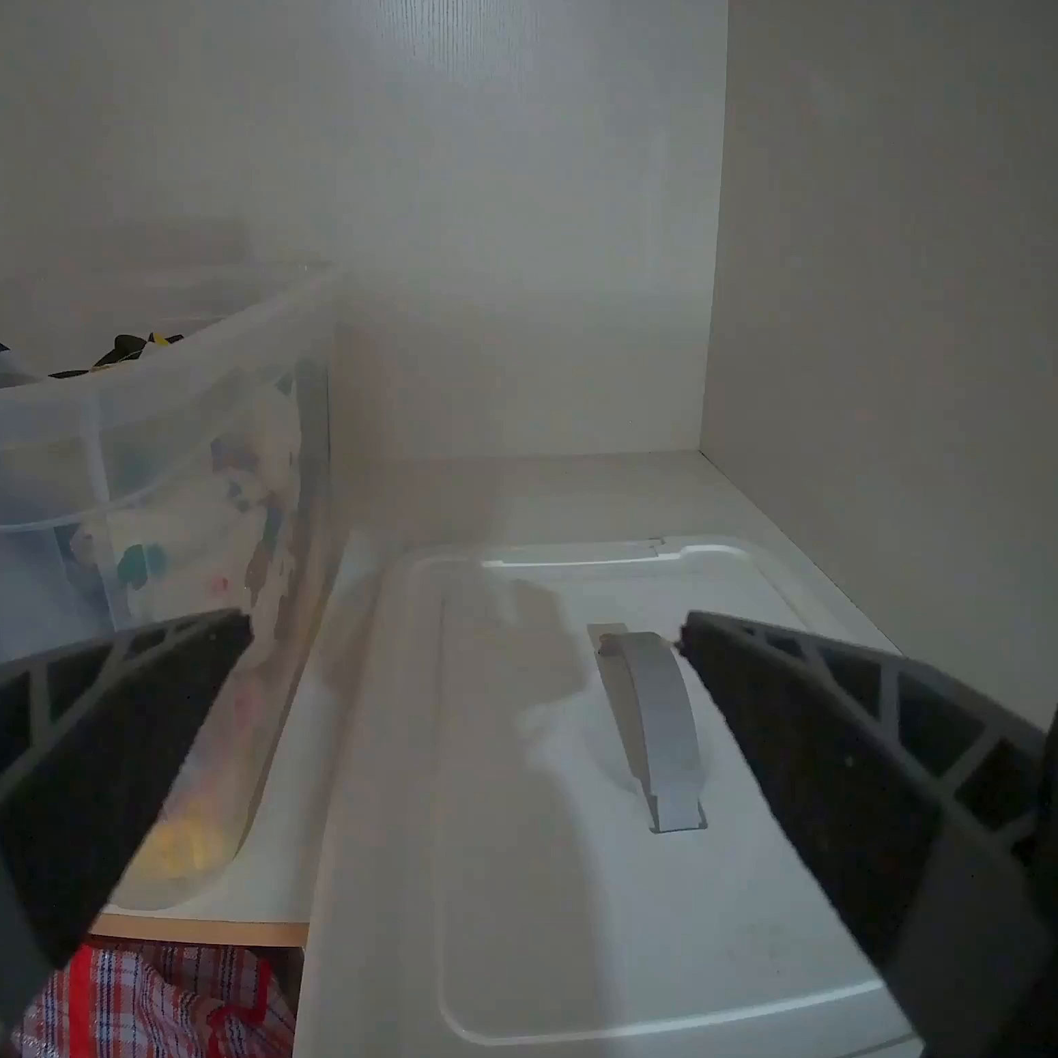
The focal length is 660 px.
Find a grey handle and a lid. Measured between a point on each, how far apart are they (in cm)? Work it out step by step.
Grey handle: at (663, 708), depth ≈ 30.1 cm
Lid: at (517, 947), depth ≈ 22.7 cm
Gap across the image ≈ 9.6 cm
Depth gap = 30.1 - 22.7 = 7.4 cm
Total distance = √(gap across the image² + depth gap²) = √(9.6² + 7.4²) = 12.1 cm
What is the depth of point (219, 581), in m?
0.246
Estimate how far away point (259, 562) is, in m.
0.293
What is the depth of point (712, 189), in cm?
65.7
